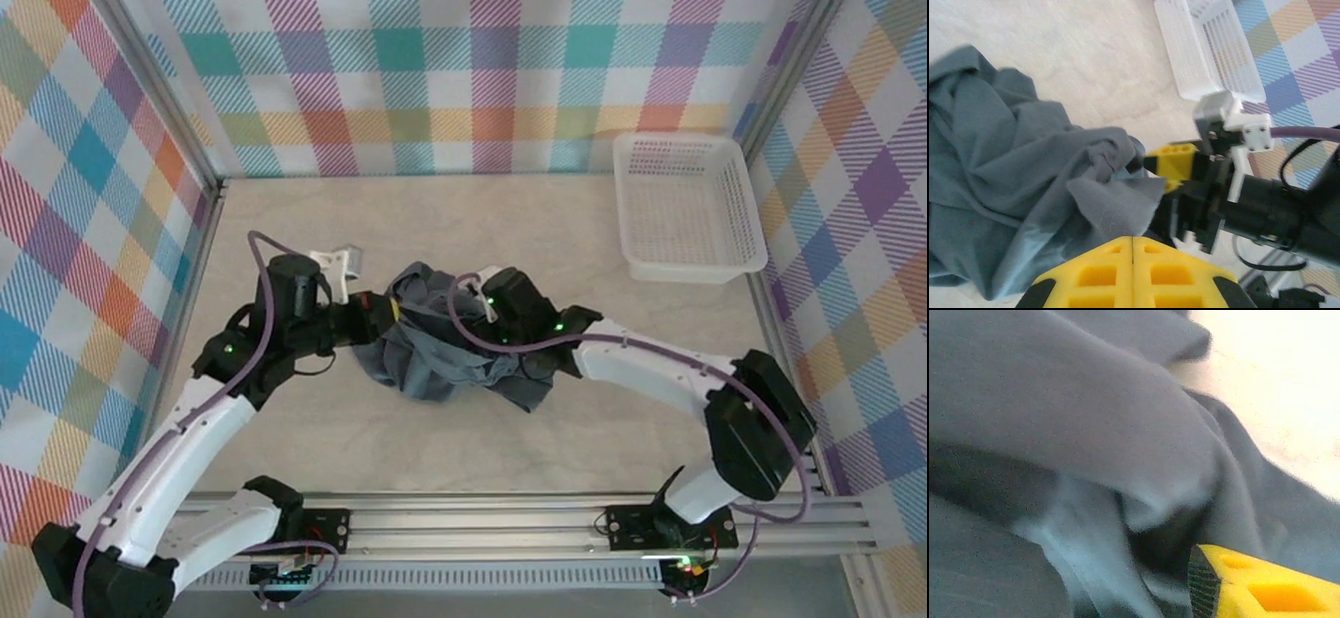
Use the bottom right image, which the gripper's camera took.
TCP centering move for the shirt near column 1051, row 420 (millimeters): left by 13, up by 43
